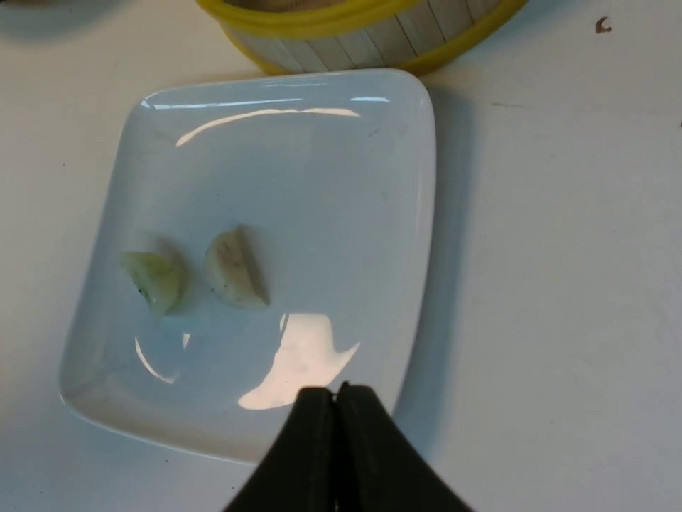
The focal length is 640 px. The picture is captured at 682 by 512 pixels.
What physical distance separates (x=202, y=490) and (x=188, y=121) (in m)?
0.246

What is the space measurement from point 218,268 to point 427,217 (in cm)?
12.8

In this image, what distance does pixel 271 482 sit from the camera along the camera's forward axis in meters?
0.082

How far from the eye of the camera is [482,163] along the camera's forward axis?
14.34 inches

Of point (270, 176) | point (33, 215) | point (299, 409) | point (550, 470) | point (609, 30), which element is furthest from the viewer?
point (33, 215)

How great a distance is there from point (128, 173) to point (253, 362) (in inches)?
6.85

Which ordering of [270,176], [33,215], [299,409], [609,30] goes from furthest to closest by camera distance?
[33,215]
[270,176]
[609,30]
[299,409]

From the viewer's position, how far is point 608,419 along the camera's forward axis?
30.3 cm

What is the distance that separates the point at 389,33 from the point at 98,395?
0.289 metres

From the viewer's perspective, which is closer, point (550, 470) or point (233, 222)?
point (550, 470)

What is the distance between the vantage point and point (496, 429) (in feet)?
1.053

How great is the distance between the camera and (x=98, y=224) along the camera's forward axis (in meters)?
0.447

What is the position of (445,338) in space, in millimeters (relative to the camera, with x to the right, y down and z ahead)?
(55, 44, 344)

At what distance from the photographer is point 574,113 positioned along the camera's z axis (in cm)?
35.1

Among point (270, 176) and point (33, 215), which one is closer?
point (270, 176)

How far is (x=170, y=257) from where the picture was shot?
0.430 metres

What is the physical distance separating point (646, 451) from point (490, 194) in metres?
0.147

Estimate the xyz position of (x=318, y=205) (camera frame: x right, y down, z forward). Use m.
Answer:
(-0.014, -0.031, 0.395)

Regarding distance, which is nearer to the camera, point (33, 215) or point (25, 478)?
point (25, 478)

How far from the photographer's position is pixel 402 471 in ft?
0.277

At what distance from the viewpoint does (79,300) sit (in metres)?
0.430

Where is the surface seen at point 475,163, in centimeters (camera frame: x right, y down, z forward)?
(7.5, -5.2, 36.6)

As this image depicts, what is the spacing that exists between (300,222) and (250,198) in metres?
0.043
